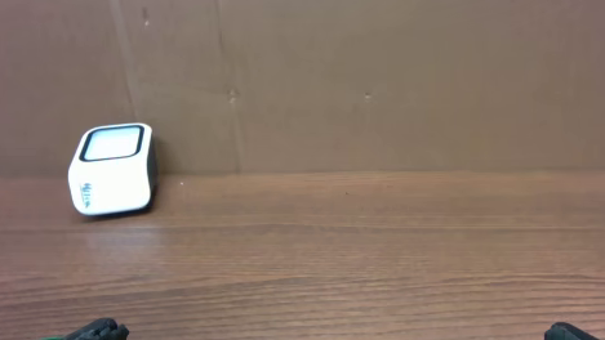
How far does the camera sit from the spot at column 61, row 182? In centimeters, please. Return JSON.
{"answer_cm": 67.3}
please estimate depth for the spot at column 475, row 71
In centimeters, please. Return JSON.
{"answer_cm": 56.1}
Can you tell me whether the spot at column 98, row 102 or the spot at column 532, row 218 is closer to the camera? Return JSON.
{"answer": "spot at column 532, row 218"}
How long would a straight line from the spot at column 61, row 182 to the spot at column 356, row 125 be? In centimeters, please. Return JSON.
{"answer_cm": 45.9}
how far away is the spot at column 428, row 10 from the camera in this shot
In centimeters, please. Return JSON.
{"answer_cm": 53.9}
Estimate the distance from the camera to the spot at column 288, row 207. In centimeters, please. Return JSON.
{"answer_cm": 54.3}
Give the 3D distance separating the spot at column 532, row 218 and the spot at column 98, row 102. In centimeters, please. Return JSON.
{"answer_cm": 61.7}
